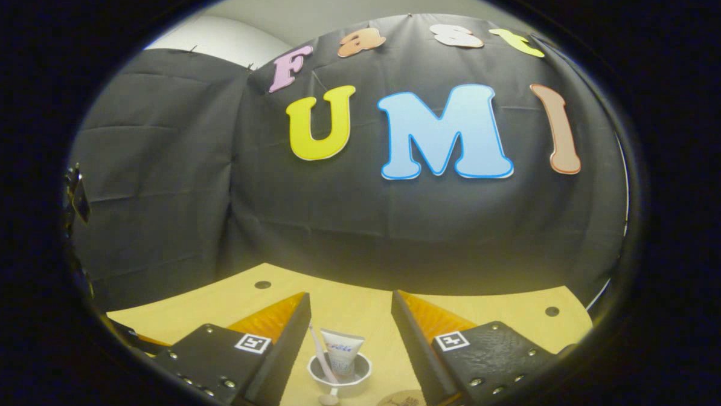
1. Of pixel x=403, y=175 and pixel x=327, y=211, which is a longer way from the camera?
Pixel x=327, y=211
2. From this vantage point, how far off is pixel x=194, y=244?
23.3 in
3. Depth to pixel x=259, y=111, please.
31.1 in
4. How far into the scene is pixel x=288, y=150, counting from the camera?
28.0 in
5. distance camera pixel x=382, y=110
21.9 in
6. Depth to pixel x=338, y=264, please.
25.5 in
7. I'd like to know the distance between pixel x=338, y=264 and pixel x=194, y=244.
25.3 in
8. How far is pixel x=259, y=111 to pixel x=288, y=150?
14.9 in
